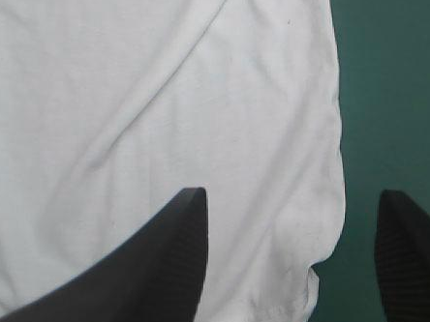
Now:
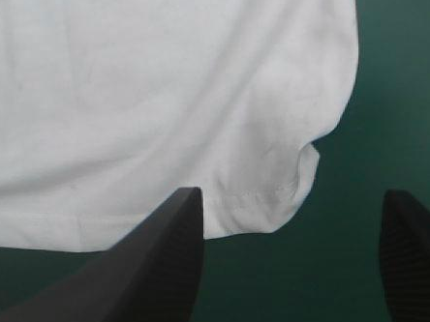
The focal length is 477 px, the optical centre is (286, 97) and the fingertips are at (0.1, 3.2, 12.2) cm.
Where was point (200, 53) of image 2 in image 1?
[241, 202]
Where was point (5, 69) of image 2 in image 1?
[104, 210]
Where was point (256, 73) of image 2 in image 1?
[277, 217]
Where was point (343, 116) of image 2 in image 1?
[336, 247]
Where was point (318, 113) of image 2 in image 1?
[320, 244]
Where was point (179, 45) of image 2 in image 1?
[227, 196]
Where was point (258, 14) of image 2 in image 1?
[280, 176]
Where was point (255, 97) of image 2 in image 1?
[276, 233]
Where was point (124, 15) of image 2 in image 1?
[191, 174]
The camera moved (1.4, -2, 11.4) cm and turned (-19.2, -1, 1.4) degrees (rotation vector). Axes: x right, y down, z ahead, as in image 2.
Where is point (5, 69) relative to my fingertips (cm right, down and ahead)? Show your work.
Same point in image 1: (104, 210)
Lens distortion: small
With the camera's turn undone = (104, 210) rotated by (19.2, 1, -1.4) degrees = (118, 52)
Disparity in x = 118 - 5 = 113 px
Pixels from centre = 118 - 286 = -168 px
Depth = (focal length * move right - pixels from centre * move ahead) / disparity = (477 * 1.4 - (-168) * 11.4) / 113 = (667.8 - (-1915.2)) / 113 = 2583 / 113 = 22.9 cm
Right of the camera ~ -13.3 cm
Down from the camera ~ -1.3 cm
Offset = (right, down, depth) - fingertips = (-13.3, -1.3, 22.9) - (0.1, 3.2, 12.2) = (-13.4, -4.5, 10.7) cm
Would closing now pinch that exact spot? no
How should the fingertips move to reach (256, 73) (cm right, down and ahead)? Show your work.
Same point in image 1: (277, 217)
Lens distortion: small
With the camera's turn undone = (277, 217) rotated by (19.2, 1, -1.4) degrees = (286, 55)
Disparity in x = 286 - 256 = 30 px
Pixels from centre = 286 - 286 = 0 px
Depth = (focal length * move right - pixels from centre * move ahead) / disparity = (477 * 1.4 - 0 * 11.4) / 30 = (667.8 - 0) / 30 = 667.8 / 30 = 22.3 cm
Right of the camera = (x - centre x) * depth / focal length = (256 - 286) * 22.3 / 477 = -1.4 cm
Down from the camera = (y - centre y) * depth / focal length = (73 - 97) * 22.3 / 477 = -1.1 cm
Offset = (right, down, depth) - fingertips = (-1.4, -1.1, 22.3) - (0.1, 3.2, 12.2) = (-1.5, -4.3, 10.1) cm
Would closing now pinch that exact spot? no
